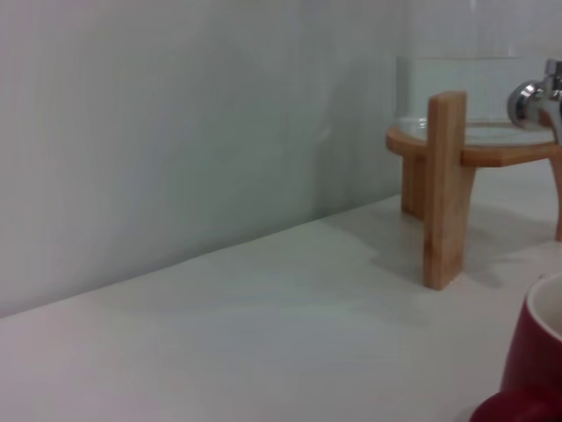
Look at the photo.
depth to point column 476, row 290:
15.5 inches.
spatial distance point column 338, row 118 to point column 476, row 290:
9.0 inches.
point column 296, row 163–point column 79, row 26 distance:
9.1 inches.
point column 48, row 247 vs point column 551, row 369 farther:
Point column 48, row 247.
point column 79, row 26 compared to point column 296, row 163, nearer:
Point column 79, row 26.
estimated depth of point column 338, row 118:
21.4 inches.
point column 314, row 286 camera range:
16.3 inches.
